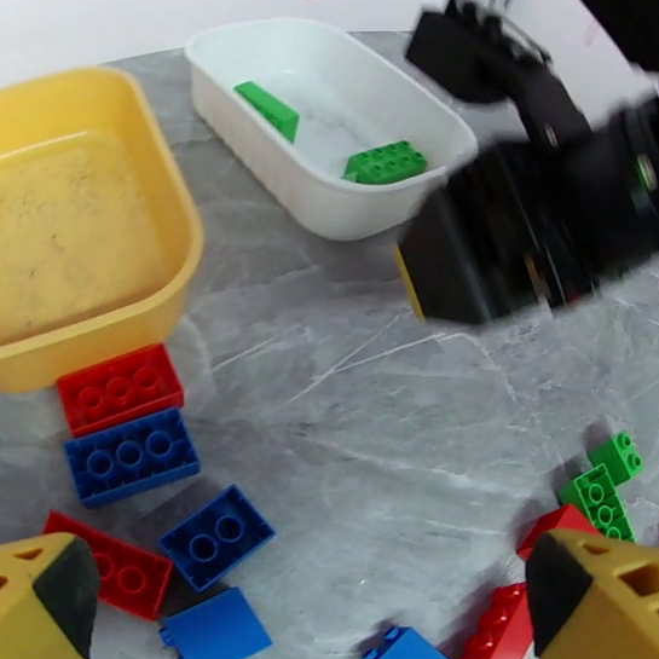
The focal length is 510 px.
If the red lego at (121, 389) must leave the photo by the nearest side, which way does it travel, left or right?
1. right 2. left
2
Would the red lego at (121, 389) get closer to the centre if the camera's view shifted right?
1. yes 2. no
2
